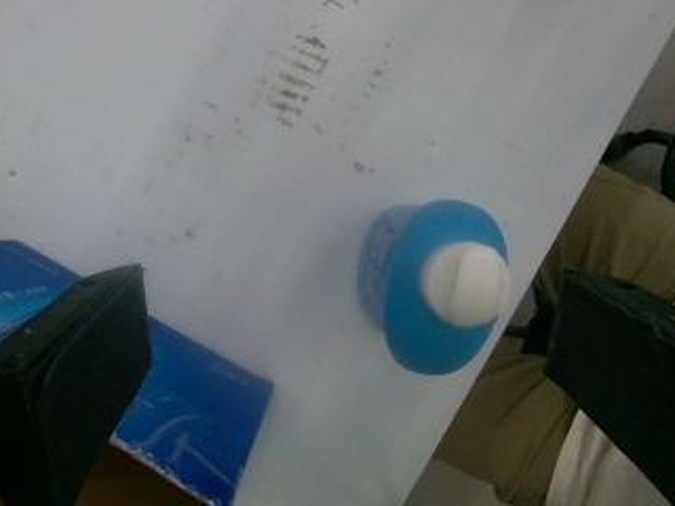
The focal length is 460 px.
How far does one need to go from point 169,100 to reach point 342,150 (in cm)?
14.3

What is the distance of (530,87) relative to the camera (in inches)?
14.42

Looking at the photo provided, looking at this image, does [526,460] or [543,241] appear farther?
[526,460]

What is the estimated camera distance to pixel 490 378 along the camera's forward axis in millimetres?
532

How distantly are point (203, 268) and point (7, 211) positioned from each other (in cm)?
16.9

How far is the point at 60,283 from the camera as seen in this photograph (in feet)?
1.051

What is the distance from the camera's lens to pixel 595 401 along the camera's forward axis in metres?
0.086

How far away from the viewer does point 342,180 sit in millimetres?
363

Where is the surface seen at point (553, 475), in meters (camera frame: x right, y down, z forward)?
(0.227, 0.235, 0.499)

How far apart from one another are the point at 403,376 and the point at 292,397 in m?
0.092

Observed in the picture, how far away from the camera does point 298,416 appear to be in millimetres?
370

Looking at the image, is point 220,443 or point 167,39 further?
point 167,39

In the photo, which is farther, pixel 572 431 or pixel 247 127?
pixel 572 431

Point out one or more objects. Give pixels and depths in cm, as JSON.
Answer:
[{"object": "bottle", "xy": [433, 285], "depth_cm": 18.2}, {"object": "box", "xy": [188, 414], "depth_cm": 25.3}]

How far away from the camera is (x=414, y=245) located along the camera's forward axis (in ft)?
0.664

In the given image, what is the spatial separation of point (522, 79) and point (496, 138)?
0.049m

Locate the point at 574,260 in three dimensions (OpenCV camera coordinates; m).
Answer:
(0.256, 0.008, 0.516)

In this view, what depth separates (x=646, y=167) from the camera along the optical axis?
106.1 cm
